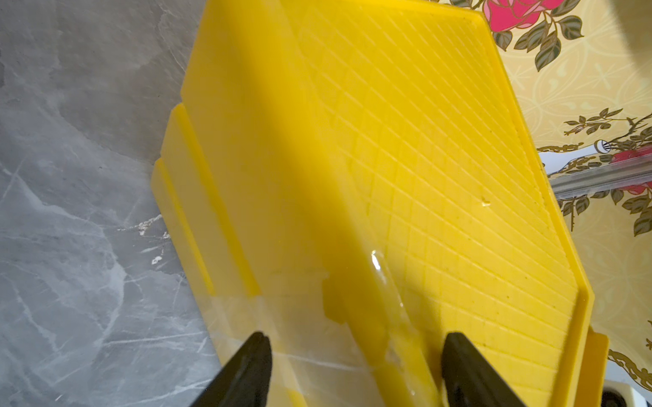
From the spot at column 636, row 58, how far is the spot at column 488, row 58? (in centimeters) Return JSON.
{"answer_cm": 40.5}
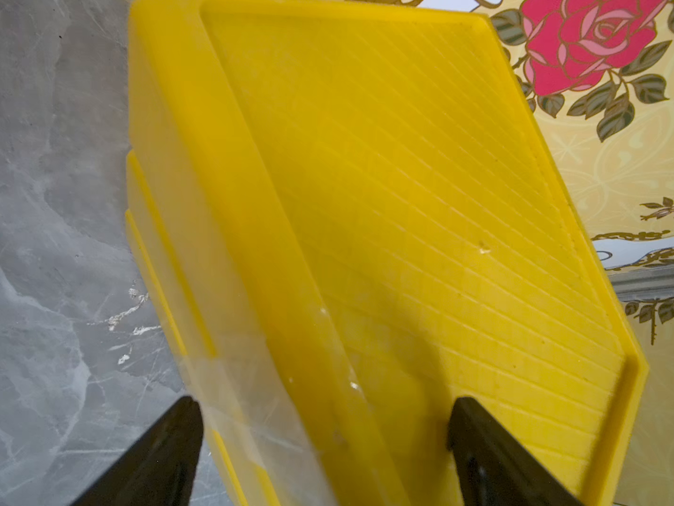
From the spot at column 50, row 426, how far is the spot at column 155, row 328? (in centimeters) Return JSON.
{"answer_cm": 8.0}
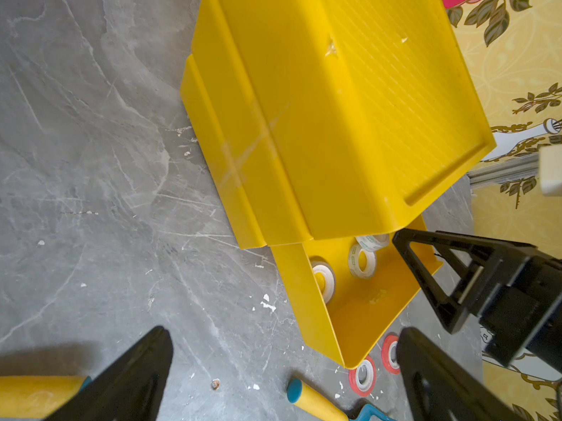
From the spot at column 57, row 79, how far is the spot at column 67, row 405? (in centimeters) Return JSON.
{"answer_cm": 30.6}
